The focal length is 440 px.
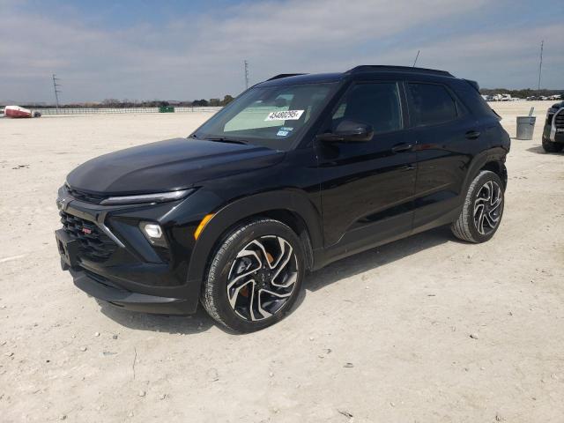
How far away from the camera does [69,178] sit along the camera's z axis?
3.34 meters

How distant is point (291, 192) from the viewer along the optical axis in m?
3.14

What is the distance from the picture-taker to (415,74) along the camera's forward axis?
13.9 feet

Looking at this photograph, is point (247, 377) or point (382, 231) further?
point (382, 231)

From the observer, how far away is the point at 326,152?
333 centimetres

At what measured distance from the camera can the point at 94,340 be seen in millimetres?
3143

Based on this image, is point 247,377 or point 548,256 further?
point 548,256

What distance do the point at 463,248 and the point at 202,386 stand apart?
3.29 meters

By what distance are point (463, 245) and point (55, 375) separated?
407 cm

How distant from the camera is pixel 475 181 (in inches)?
185

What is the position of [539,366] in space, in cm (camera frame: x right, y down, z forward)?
(159, 95, 273)

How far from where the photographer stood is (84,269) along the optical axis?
311cm

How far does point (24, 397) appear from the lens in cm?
258

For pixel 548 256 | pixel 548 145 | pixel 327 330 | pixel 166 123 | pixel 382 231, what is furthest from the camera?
pixel 166 123

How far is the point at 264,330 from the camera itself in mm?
3217

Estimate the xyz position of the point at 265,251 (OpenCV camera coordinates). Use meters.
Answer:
(-0.11, 0.28, 3.13)

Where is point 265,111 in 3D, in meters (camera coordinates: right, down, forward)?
(-0.14, -0.89, 3.93)

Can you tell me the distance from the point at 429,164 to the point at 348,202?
1094mm

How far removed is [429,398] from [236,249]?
1.44 m

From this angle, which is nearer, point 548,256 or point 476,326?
point 476,326

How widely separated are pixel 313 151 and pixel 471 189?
7.34 ft

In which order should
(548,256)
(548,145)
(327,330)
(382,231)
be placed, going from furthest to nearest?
(548,145), (548,256), (382,231), (327,330)

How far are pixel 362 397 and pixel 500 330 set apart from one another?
1.29m
